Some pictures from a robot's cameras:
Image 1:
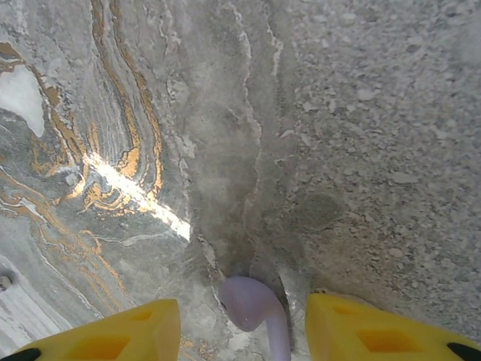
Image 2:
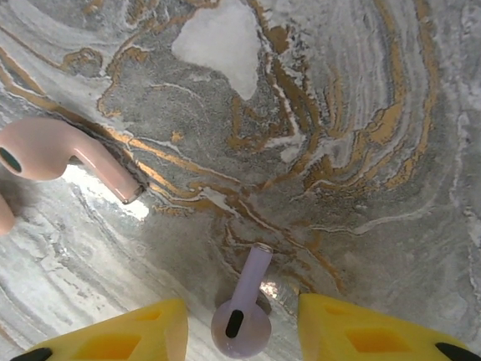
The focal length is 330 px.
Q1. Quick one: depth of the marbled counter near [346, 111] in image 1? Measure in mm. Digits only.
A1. 81

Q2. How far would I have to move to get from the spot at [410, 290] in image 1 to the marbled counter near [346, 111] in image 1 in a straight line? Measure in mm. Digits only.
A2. 52

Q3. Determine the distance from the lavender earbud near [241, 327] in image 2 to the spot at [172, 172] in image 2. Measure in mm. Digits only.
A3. 46

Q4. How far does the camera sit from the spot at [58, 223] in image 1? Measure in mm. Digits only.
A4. 112

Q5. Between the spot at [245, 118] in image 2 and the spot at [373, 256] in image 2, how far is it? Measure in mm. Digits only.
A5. 50

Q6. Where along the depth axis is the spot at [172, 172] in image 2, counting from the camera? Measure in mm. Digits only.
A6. 84

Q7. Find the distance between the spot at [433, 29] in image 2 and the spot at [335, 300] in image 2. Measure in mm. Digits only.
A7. 67

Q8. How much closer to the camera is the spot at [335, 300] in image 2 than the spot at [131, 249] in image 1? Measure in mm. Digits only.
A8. 24

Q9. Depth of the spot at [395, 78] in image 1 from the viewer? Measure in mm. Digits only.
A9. 77

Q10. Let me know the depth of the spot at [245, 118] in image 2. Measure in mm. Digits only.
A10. 79

